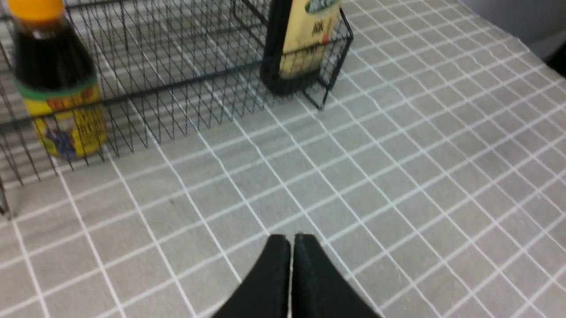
Please compute the straight-line distance between the spot at pixel (129, 246) and the spot at pixel (403, 140).
A: 0.35 metres B: 0.55 metres C: 0.22 metres
Answer: A
From the camera, how far is the spot at pixel (213, 206)?
A: 0.18 metres B: 0.39 metres C: 0.85 metres
Answer: B
Estimate how far from the lens the spot at pixel (129, 246) is.
A: 0.53 metres B: 0.16 metres C: 0.24 metres D: 0.35 metres
Answer: D
Guess how far the spot at pixel (476, 204) is from the lens.
A: 0.31 metres B: 0.47 metres
Answer: B
